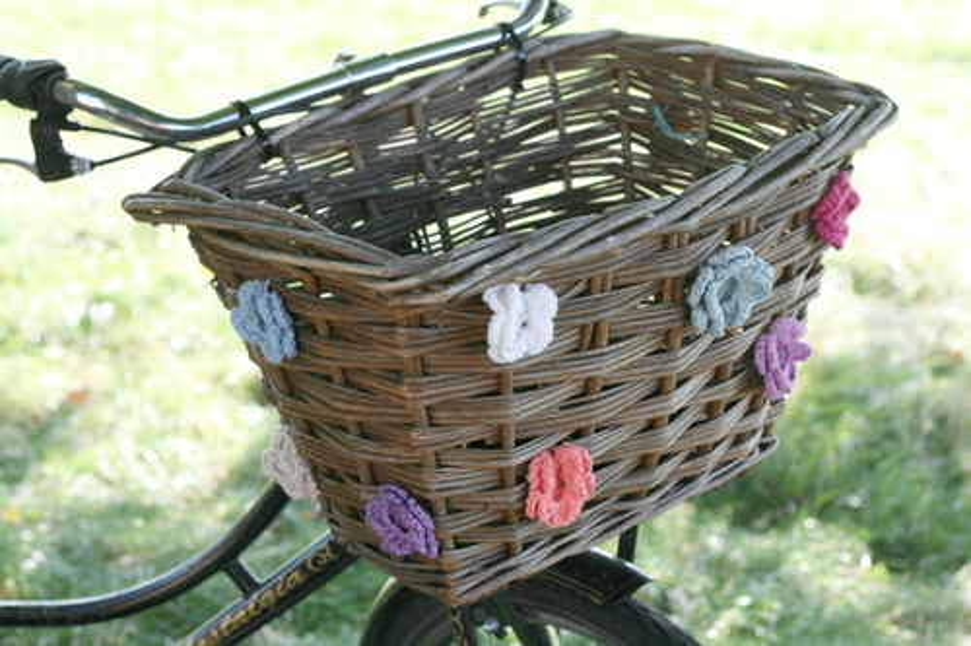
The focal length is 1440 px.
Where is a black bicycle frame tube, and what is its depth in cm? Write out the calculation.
Location: (276, 594)
Endpoints: (181, 645), (346, 549)
Size in pixels = sqrt((346 - 181)^2 + (645 - 549)^2) = 191 px
Real size ≈ 13.6 cm
Depth = focal length * real size / size in pixels = 1440 * 13.6 / 191 = 102.5 cm
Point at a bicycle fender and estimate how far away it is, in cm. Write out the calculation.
Location: (597, 577)
Endpoints: (536, 575), (651, 581)
Size in pixels = sqrt((651 - 536)^2 + (581 - 575)^2) = 115 px
Real size ≈ 7.3 cm
Depth = focal length * real size / size in pixels = 1440 * 7.3 / 115 = 91.4 cm
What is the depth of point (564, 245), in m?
0.721
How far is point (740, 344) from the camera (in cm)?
81.6
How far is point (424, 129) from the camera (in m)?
1.063
